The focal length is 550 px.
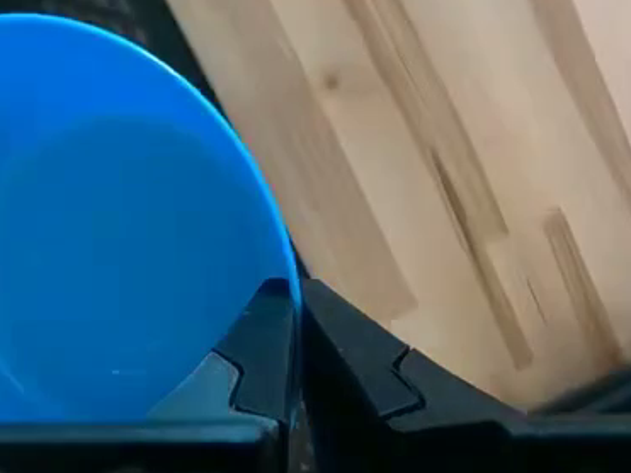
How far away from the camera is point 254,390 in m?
0.06

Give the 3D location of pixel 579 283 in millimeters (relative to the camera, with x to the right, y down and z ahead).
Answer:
(137, 24, 308)

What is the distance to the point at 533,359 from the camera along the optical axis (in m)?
0.31

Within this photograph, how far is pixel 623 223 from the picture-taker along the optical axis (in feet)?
1.00

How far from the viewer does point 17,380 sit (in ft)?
0.48

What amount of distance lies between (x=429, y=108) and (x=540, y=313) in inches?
4.92

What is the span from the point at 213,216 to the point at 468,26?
19.3 cm

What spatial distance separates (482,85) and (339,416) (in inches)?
9.39

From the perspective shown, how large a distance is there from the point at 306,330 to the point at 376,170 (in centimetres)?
20.0

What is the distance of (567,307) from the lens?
310mm

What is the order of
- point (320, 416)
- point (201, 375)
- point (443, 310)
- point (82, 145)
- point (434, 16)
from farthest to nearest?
point (443, 310), point (434, 16), point (82, 145), point (320, 416), point (201, 375)

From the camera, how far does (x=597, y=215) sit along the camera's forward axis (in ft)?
0.99

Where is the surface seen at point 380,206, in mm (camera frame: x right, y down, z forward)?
(32, -15, 287)

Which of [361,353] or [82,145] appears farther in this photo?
[82,145]

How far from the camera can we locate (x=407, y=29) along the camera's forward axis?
27.1 centimetres

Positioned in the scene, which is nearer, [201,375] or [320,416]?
[201,375]

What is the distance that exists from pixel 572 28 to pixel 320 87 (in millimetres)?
126

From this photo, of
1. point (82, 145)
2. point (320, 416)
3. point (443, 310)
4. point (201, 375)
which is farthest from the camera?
point (443, 310)

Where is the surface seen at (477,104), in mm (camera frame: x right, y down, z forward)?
(79, -66, 282)

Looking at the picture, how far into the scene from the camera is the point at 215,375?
0.07 meters

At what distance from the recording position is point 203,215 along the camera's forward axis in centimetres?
14.0

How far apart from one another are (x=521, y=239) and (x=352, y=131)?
105 mm

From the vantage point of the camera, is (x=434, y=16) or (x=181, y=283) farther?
(x=434, y=16)
